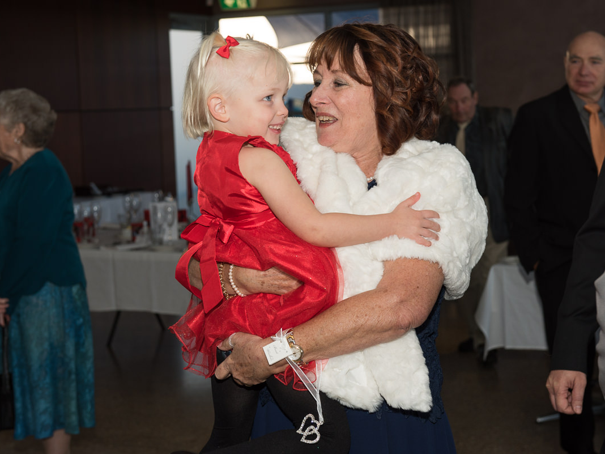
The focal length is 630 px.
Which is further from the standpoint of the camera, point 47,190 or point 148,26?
point 148,26

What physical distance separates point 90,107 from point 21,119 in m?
5.30

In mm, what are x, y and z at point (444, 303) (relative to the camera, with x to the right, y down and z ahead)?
(1617, 868, 7186)

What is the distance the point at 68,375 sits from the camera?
10.2 feet

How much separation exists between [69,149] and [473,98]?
501 centimetres

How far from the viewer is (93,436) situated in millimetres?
3675

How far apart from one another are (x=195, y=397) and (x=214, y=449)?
293 centimetres

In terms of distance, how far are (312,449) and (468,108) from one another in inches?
166

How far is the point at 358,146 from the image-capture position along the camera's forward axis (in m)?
1.69

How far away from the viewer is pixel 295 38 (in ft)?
31.7

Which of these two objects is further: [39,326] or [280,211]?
[39,326]

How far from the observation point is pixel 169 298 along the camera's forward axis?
4.16 metres

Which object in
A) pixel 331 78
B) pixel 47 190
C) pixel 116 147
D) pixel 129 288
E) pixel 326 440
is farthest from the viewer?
pixel 116 147

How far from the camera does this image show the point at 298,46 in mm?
9587

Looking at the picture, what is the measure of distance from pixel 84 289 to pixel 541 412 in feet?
9.01

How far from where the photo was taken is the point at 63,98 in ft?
25.4

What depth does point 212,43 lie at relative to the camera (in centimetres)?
163

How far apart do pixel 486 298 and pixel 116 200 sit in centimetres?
393

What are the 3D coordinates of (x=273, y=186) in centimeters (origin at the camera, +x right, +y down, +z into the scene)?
(-7, -9, 146)

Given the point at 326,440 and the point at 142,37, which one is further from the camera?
the point at 142,37

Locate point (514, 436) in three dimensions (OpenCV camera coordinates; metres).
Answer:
(1.18, 1.17, 3.54)

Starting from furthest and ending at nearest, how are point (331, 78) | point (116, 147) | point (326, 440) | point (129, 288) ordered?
point (116, 147), point (129, 288), point (331, 78), point (326, 440)

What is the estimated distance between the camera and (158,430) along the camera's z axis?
372cm
